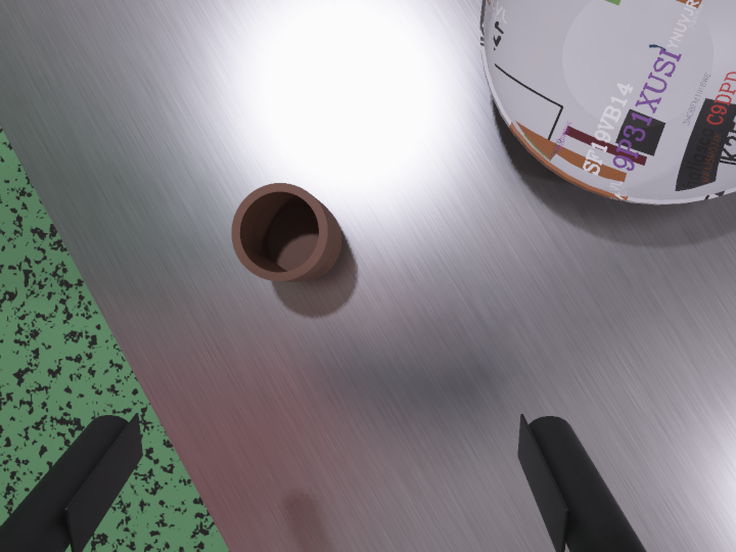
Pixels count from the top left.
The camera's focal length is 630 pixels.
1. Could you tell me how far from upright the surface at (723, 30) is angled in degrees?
66 degrees.
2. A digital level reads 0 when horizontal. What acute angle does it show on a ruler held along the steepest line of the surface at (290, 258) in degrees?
0 degrees.
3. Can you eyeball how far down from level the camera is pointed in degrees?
83 degrees.
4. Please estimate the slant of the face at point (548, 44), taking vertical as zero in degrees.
66 degrees.
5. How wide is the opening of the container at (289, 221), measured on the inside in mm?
30 millimetres.
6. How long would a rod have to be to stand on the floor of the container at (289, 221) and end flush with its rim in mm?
35 millimetres.
